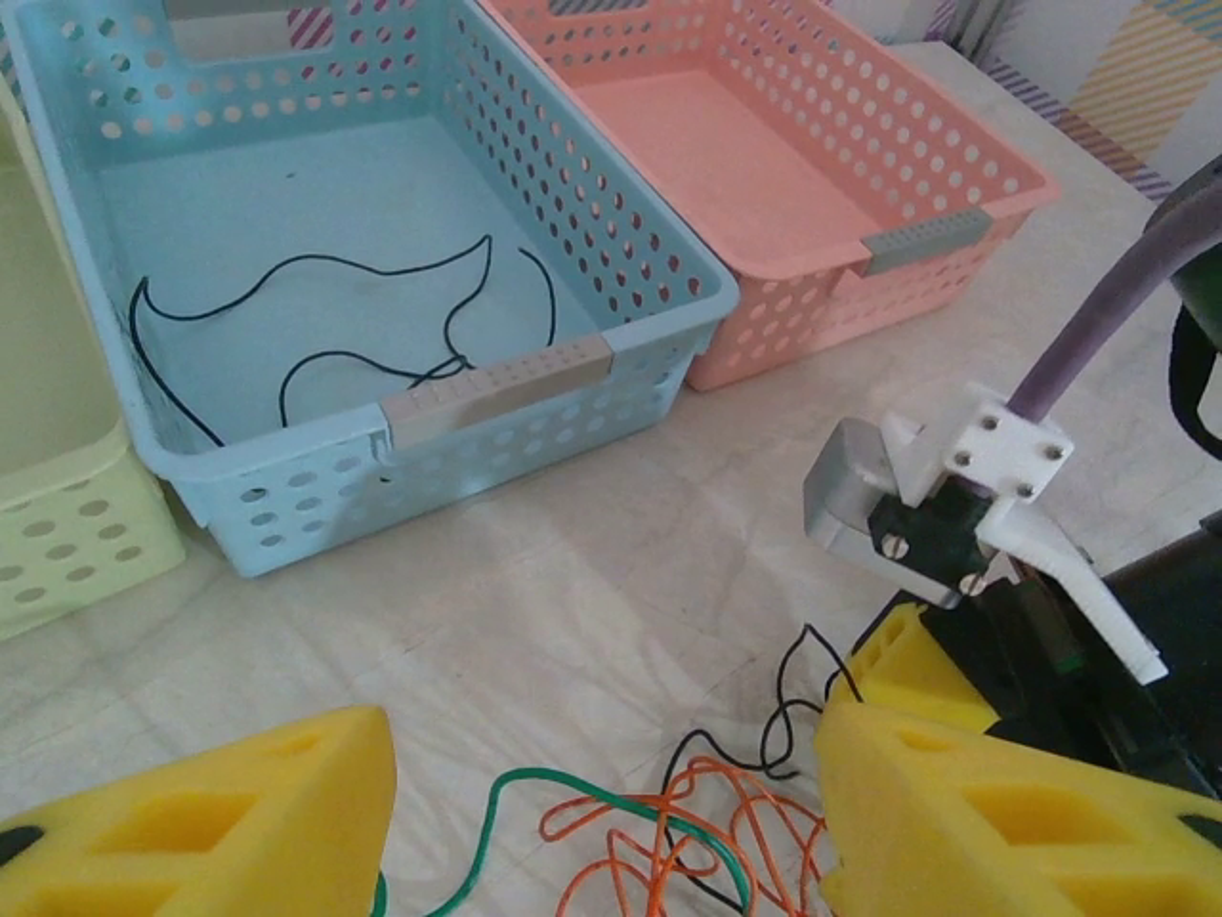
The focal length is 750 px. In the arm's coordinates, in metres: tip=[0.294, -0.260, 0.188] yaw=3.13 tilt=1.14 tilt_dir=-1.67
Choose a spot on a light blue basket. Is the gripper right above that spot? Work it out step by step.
Light blue basket: at (401, 142)
Where the gripper would land: below the picture
Error right in the picture ≈ -0.092 m
Error up in the picture ≈ 0.396 m
Picture right, in the arm's axes = (cos(yaw), sin(yaw)) = (cos(3.13), sin(3.13)) = (-1.000, 0.012)
Picture up, in the arm's axes = (-sin(yaw), cos(yaw)) = (-0.012, -1.000)
Move = error right × picture right + error up × picture up = -0.092 × (-1.000, 0.012) + 0.396 × (-0.012, -1.000) = (0.087, -0.397) m
Goal = tip + move = (0.294, -0.260) + (0.087, -0.397) = (0.381, -0.657) m
Length of the move = √(0.087² + (-0.397)²) = 0.406 m
Lined up (within 0.02 m)? 0.406 ≥ 0.02, so no
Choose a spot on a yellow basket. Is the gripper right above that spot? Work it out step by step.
Yellow basket: at (86, 526)
Where the gripper would land: below the picture
Error right in the picture ≈ -0.139 m
Error up in the picture ≈ 0.098 m
Picture right, in the arm's axes = (cos(yaw), sin(yaw)) = (cos(3.13), sin(3.13)) = (-1.000, 0.012)
Picture up, in the arm's axes = (-sin(yaw), cos(yaw)) = (-0.012, -1.000)
Move = error right × picture right + error up × picture up = -0.139 × (-1.000, 0.012) + 0.098 × (-0.012, -1.000) = (0.138, -0.100) m
Goal = tip + move = (0.294, -0.260) + (0.138, -0.100) = (0.432, -0.360) m
Length of the move = √(0.138² + (-0.100)²) = 0.170 m
Lined up (within 0.02 m)? 0.170 ≥ 0.02, so no
